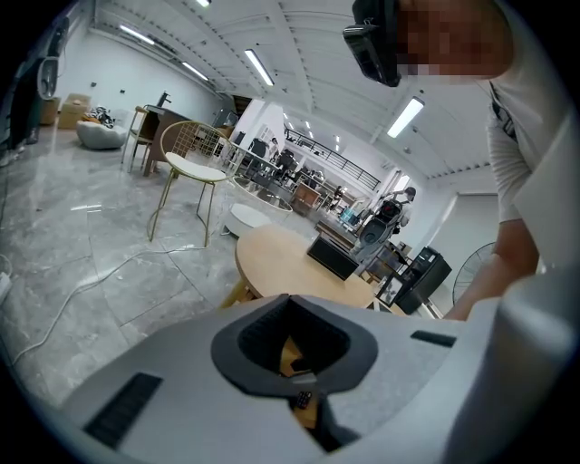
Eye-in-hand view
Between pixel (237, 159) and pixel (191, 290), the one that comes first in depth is pixel (191, 290).
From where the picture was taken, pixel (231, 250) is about 40 inches away.
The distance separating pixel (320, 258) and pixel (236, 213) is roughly 33 inches.
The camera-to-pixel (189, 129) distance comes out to 46 inches.
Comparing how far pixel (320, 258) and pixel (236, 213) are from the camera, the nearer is pixel (320, 258).
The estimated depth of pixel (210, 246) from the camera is 36 inches.
